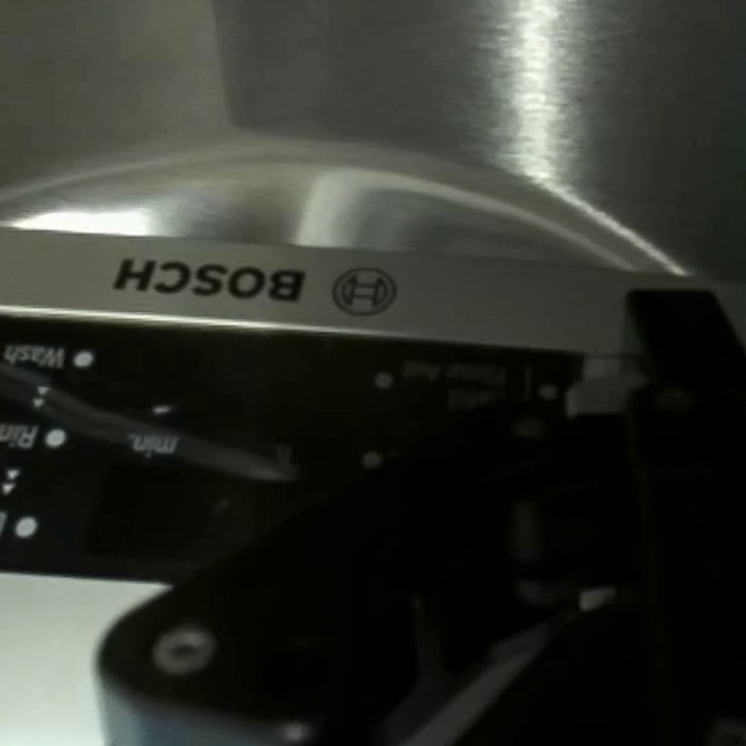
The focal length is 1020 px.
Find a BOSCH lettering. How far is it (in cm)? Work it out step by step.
Pixel: (146, 273)
Endpoints: (117, 274), (303, 286)
Size in the image = √((303 - 117)² + (286 - 274)²) = 186 px
Actual size ≈ 3.3 cm
Distance = focal length × actual size / size in the image = 1020 × 3.3 / 186 = 18.1 cm
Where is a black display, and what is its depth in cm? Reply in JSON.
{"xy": [71, 447], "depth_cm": 16.3}
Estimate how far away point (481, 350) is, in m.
0.178
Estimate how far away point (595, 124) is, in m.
0.252
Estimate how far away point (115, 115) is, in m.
0.245
